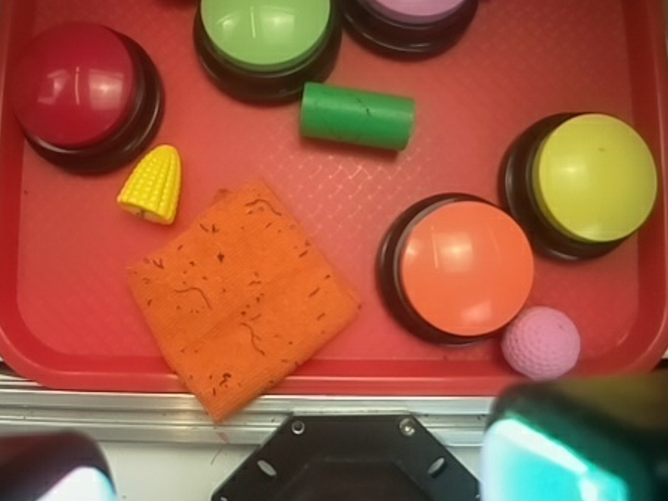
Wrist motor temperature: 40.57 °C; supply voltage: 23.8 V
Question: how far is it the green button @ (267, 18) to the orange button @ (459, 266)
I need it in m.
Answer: 0.166m

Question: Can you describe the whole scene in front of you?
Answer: I'm looking down at a red tray holding several round, domed buttons with black bases in different colours. Among them are a folded orange cloth with dark specks on it, a green cylinder, a small yellow piece that looks like corn and a dimpled pink ball. Below the tray there is a metal rail, and dark parts of my gripper show along the bottom edge.

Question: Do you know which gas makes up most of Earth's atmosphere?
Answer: Nitrogen

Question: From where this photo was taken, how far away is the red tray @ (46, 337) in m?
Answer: 0.272m

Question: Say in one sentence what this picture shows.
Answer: It shows a red tray seen from above, with colourful domed buttons, an orange cloth and a few small objects on it.

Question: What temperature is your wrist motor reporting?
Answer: 40.57 °C

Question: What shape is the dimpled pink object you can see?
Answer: A ball (sphere)

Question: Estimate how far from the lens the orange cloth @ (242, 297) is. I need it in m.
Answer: 0.263m

